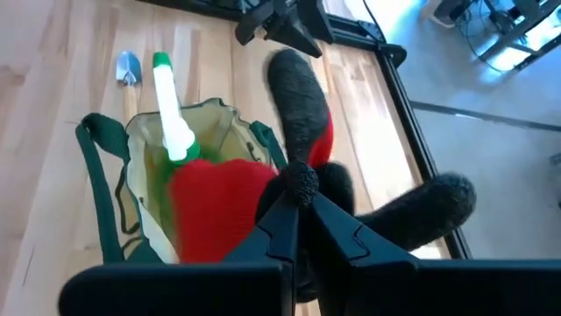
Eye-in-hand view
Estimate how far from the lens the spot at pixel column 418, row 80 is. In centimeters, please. From where the picture was taken, the spot at pixel column 418, row 80 is about 223.4cm away.
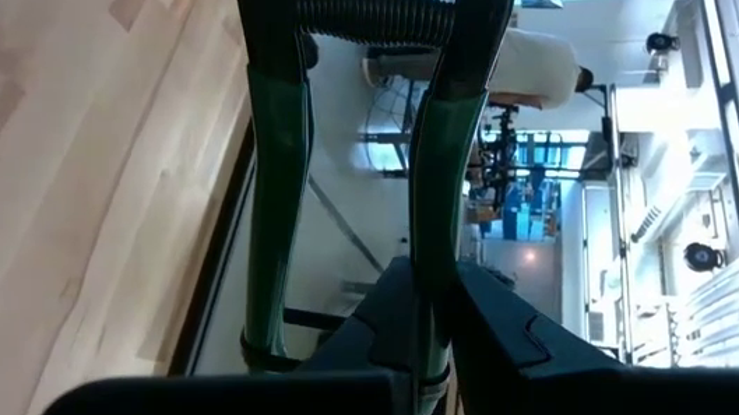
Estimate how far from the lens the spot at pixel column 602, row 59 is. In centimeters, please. From where the picture was taken, the spot at pixel column 602, row 59 is about 422.9cm away.
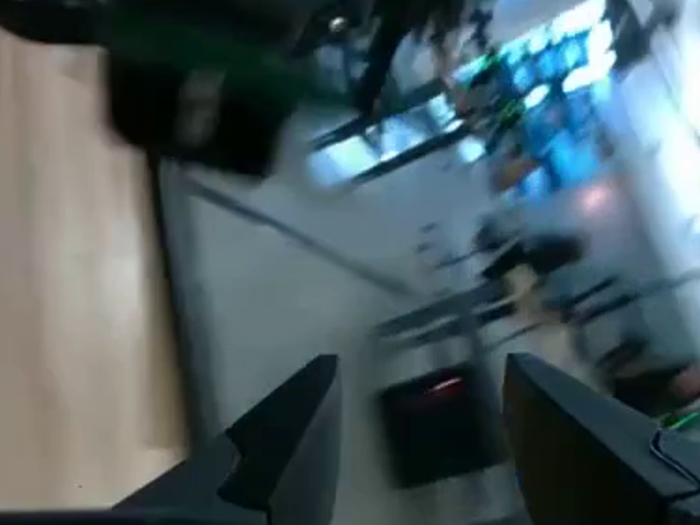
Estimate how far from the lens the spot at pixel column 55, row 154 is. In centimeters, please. From where the picture was taken, the spot at pixel column 55, row 154 is about 52.8cm away.
